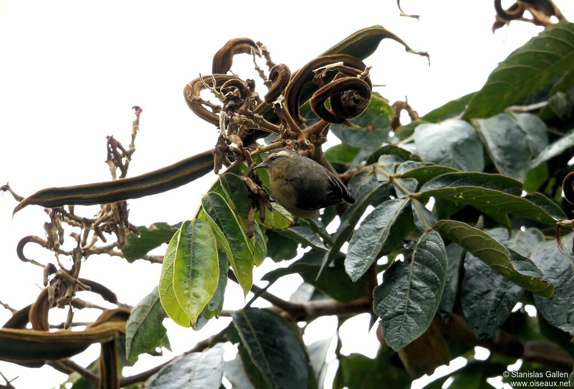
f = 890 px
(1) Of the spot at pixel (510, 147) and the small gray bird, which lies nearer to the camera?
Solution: small gray bird
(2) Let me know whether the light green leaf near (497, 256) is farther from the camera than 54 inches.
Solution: No
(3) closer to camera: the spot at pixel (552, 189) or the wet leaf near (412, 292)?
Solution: wet leaf near (412, 292)
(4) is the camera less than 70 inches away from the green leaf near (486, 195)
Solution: Yes
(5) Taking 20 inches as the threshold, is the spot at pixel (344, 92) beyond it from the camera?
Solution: Yes
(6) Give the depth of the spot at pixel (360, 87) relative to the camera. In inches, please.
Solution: 28.4
